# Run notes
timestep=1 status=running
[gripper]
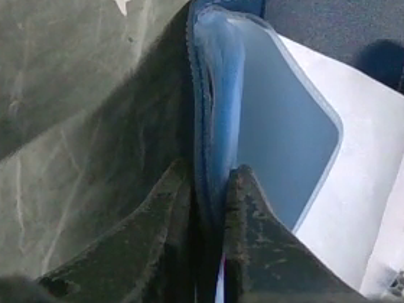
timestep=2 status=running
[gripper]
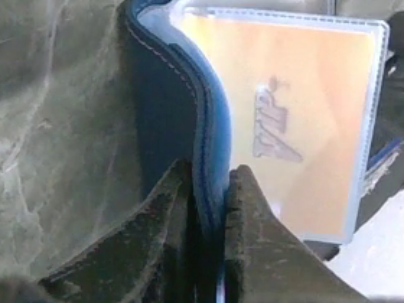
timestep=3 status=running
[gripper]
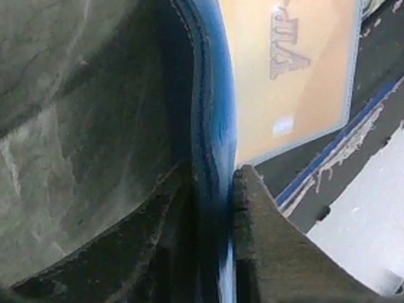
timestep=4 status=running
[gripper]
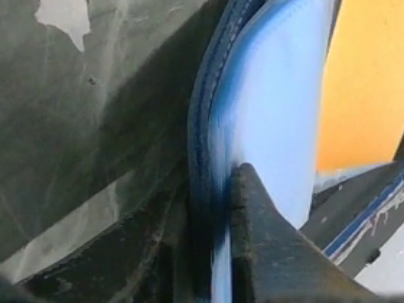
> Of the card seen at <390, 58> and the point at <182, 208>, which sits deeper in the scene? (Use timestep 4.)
the card seen at <390, 58>
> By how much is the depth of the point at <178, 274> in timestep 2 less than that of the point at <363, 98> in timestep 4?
3.7 inches
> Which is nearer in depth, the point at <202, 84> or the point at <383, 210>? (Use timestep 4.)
the point at <202, 84>
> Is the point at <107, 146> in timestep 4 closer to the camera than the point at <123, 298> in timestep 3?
no
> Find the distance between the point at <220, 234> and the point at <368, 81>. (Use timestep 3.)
8.6 inches
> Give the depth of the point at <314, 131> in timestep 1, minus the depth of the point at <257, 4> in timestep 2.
-1.1 inches
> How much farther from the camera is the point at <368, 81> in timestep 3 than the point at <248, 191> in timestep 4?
7.9 inches
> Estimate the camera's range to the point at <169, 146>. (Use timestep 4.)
6.3 inches
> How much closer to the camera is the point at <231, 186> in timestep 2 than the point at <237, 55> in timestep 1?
1.2 inches
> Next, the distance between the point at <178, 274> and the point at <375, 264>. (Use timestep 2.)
14.9 inches
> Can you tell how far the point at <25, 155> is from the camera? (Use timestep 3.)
6.3 inches
